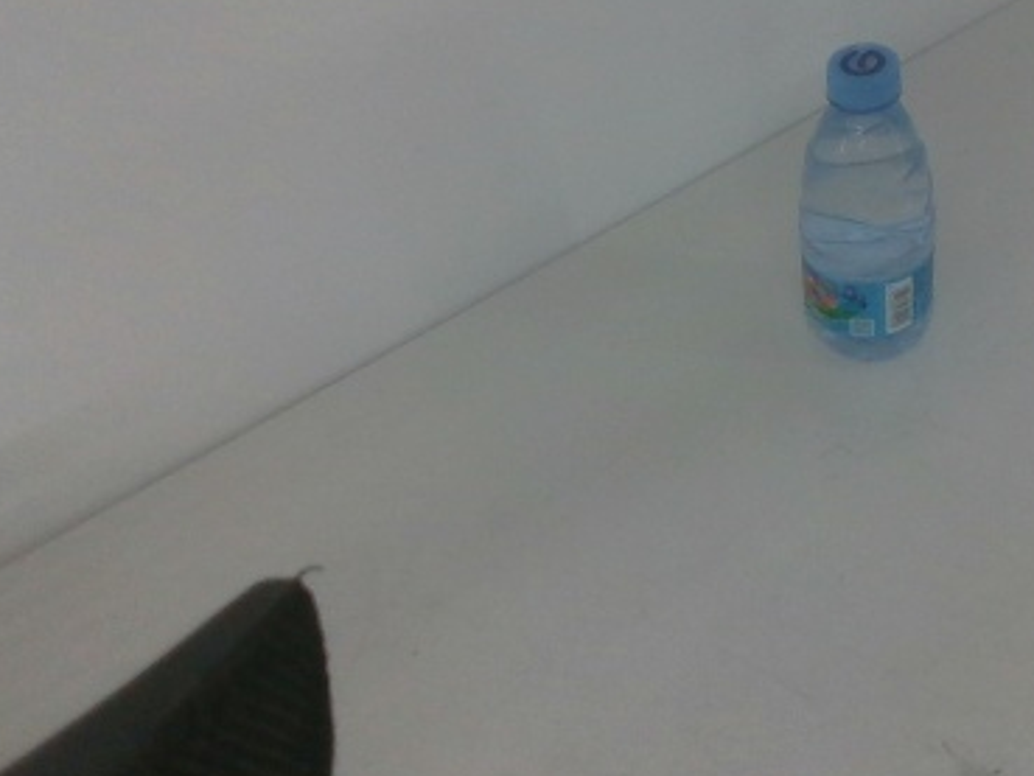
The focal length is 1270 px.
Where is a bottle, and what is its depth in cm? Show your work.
Location: (867, 208)
Edges: (800, 200), (934, 200)
Size in the image = 934 - 800 = 134 px
Real size ≈ 6.2 cm
Depth = focal length * real size / size in the image = 1270 * 6.2 / 134 = 58.8 cm
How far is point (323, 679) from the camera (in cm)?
11.7
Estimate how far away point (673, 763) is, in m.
0.513
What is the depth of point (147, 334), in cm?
60.8
